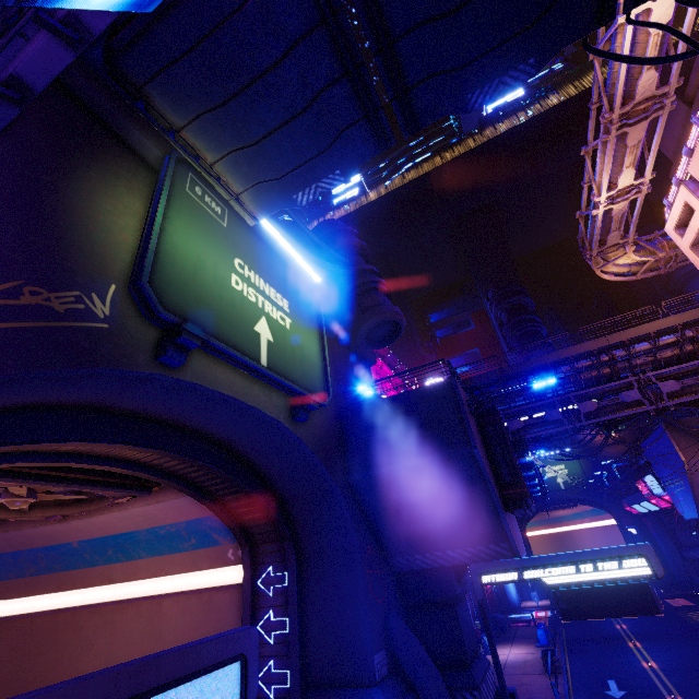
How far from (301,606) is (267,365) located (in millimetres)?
9262

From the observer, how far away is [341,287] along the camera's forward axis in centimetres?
1806

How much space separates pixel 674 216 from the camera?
18.2 meters

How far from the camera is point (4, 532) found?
15.6 meters

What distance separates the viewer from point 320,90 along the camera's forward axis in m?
6.78

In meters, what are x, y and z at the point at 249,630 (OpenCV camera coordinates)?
(-1.40, 3.95, 4.91)

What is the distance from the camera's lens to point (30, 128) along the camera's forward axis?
6754mm

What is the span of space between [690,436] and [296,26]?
30.5 meters

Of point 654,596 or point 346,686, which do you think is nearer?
point 654,596

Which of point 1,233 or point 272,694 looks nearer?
point 1,233

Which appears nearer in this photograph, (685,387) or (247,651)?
(247,651)

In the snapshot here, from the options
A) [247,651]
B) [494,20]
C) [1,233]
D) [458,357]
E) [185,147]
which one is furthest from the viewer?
[458,357]

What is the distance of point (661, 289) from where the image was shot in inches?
2279

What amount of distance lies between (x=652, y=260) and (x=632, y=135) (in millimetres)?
12444

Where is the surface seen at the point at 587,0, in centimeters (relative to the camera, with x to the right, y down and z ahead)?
(414, -608, 609)

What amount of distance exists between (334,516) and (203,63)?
13.3 meters

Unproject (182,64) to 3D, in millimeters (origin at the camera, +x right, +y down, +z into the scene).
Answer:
(-2921, -4989, 6129)

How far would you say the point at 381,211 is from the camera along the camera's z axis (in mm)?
79562

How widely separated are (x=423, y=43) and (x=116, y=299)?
302 inches

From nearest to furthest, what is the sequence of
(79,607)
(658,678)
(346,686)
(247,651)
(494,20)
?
(247,651)
(494,20)
(346,686)
(79,607)
(658,678)

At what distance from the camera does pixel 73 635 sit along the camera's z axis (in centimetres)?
1592

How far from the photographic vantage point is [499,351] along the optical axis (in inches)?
2943

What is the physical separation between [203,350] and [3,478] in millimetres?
6413
